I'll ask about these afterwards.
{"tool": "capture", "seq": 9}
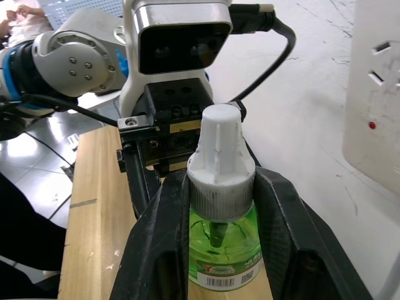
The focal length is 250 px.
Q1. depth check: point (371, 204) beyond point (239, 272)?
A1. yes

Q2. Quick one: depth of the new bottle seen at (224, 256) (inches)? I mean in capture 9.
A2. Somewhere near 3.9 inches.

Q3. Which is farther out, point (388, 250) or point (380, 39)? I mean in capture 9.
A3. Point (388, 250) sits farther back.

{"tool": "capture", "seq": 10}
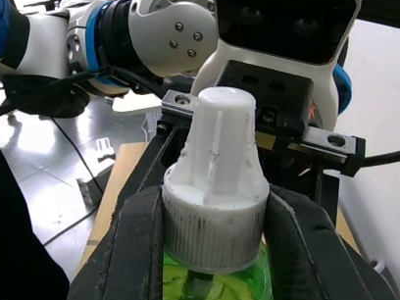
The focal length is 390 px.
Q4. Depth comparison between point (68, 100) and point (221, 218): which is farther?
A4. It's point (68, 100).

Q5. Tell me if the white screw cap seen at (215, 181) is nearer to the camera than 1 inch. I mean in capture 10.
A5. no

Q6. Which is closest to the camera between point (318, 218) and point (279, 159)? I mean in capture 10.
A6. Going with point (318, 218).

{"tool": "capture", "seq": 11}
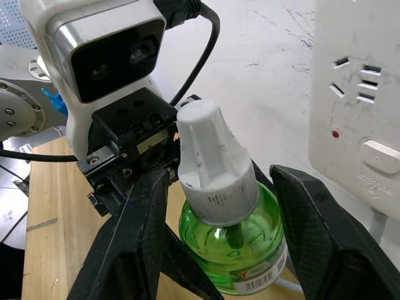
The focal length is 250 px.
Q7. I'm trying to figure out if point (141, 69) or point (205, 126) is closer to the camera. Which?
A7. Point (205, 126) is nearer.

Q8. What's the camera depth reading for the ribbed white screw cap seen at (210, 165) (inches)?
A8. 3.4 inches.

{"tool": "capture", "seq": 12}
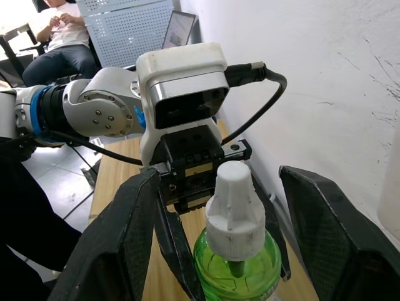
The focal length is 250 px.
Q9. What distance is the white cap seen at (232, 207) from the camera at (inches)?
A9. The camera is 3.7 inches from the white cap seen at (232, 207).

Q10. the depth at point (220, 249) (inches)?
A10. Maybe 4.0 inches.

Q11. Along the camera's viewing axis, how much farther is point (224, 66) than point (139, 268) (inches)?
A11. 2.1 inches farther.

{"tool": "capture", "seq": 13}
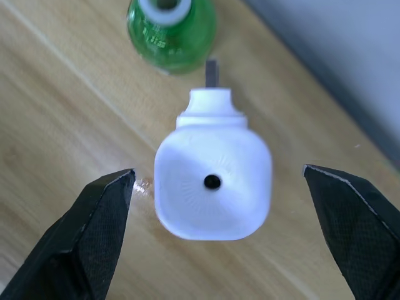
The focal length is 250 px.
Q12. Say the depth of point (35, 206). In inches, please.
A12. Depth: 6.3 inches.

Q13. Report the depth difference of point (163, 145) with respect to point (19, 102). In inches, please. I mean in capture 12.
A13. My estimate is -3.0 inches.

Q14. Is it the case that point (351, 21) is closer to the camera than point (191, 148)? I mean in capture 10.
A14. no

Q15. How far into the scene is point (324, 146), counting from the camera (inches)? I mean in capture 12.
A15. Point (324, 146) sits about 9.8 inches away.

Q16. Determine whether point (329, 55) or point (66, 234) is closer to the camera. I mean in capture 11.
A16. Point (329, 55) is closer.

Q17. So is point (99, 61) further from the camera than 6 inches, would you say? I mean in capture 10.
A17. yes

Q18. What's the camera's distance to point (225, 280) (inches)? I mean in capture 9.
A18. Close to 4.0 inches.

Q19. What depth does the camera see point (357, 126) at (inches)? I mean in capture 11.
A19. Looks like 4.8 inches.

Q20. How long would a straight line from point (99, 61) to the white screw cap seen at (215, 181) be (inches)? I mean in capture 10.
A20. Best guess: 8.3 inches.

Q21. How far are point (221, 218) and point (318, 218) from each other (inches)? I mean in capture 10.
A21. About 0.8 inches.

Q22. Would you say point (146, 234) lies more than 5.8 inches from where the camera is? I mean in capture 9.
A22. no

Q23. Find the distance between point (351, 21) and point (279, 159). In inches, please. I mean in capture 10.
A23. Estimated: 2.0 inches.

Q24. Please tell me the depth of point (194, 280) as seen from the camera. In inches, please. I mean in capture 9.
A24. Point (194, 280) sits about 4.1 inches away.

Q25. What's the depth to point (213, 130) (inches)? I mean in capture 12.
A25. 6.7 inches, roughly.

